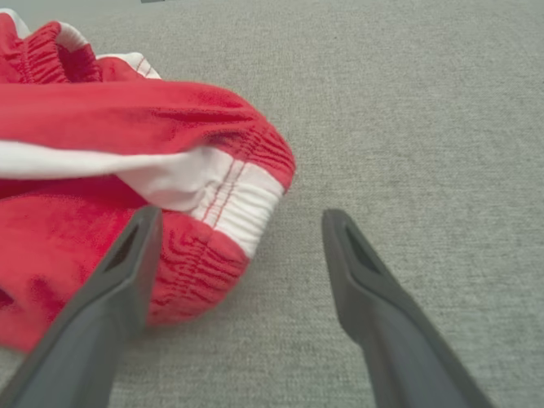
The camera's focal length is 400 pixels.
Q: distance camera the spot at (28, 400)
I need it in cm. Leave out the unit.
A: 5.5
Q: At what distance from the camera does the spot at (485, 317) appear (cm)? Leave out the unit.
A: 13.2
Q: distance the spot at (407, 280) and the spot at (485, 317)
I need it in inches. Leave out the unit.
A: 1.0
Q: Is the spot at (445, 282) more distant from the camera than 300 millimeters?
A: No.
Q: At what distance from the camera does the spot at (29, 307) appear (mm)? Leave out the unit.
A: 102
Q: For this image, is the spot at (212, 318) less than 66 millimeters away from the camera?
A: No.
